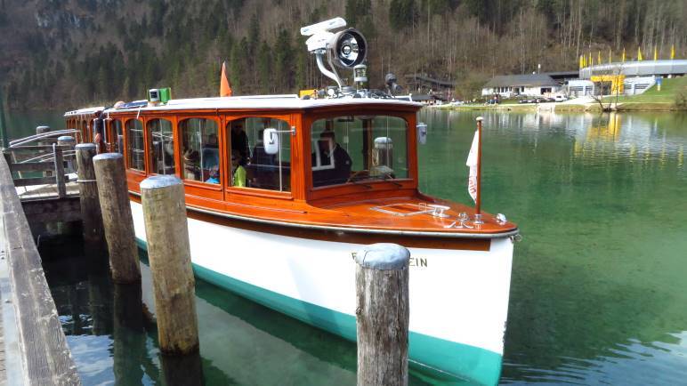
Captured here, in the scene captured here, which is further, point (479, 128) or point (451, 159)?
point (451, 159)

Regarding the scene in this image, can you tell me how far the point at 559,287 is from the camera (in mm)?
9117

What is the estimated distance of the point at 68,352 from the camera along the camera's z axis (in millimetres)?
3365

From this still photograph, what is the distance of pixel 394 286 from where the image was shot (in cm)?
377

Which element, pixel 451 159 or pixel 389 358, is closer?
pixel 389 358

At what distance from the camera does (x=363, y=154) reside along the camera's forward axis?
7676 mm

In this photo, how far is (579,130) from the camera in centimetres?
3981

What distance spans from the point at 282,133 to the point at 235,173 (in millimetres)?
1270

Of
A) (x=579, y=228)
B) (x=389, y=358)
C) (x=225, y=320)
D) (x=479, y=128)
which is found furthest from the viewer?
(x=579, y=228)

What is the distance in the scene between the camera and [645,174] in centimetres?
2020

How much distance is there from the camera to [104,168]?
8.34m

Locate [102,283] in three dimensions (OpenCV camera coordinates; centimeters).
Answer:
(-452, 170, 986)

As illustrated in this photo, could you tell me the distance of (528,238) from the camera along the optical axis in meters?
12.2

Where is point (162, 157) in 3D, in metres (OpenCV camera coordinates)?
(-3.19, -0.62, 9.23)

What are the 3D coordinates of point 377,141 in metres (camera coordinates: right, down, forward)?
(0.50, -0.74, 7.61)

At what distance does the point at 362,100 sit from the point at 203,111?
2.50 meters

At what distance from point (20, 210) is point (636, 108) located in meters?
64.0

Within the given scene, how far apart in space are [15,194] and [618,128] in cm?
4123

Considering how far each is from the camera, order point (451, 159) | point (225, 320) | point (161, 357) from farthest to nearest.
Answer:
point (451, 159) → point (225, 320) → point (161, 357)

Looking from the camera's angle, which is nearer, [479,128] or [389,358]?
[389,358]

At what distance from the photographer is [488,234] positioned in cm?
540

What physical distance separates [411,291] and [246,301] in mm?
3535

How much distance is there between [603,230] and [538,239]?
6.54ft
